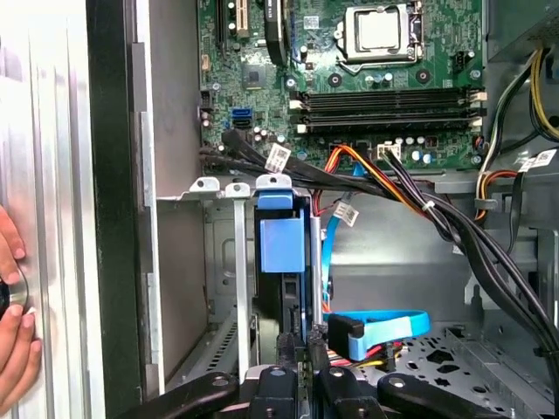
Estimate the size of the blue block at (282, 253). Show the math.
Actual size ≈ 2.6 cm
Endpoints: (282, 219), (282, 272)
Apparent size = 272 - 219 = 53 px
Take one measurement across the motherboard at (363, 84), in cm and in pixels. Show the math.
Actual size ≈ 24.4 cm
Endpoints: (200, 84), (482, 84)
Apparent size = 482 - 200 = 282 px
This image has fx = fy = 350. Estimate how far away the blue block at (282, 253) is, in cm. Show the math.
Distance = focal length · actual size / apparent size = 350 · 2.6 / 53 = 17.2 cm
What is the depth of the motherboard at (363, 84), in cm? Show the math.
Distance = focal length · actual size / apparent size = 350 · 24.4 / 282 = 30.3 cm
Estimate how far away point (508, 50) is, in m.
0.279
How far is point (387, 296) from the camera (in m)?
0.322
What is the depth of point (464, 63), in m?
0.284
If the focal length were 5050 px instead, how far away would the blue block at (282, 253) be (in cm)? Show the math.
Distance = focal length · actual size / apparent size = 5050 · 2.6 / 53 = 247.7 cm
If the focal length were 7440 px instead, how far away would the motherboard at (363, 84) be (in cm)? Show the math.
Distance = focal length · actual size / apparent size = 7440 · 24.4 / 282 = 643.7 cm
